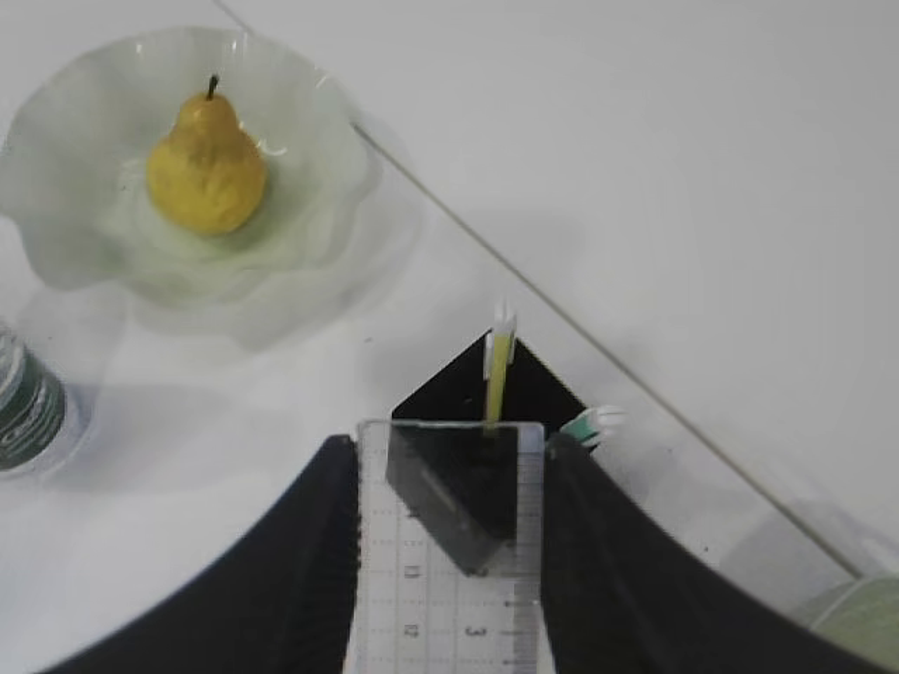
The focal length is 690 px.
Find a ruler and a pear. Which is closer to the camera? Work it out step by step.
Ruler: pixel (447, 576), depth ~ 12.2 cm
Pear: pixel (205, 160), depth ~ 41.7 cm
Comparison: 12.2 < 41.7
Answer: ruler
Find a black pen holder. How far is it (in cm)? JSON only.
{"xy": [453, 392], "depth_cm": 34.4}
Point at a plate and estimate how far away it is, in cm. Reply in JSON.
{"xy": [84, 239], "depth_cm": 44.1}
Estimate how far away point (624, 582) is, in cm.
7.4
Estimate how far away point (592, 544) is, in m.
0.083
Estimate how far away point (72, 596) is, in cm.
36.1
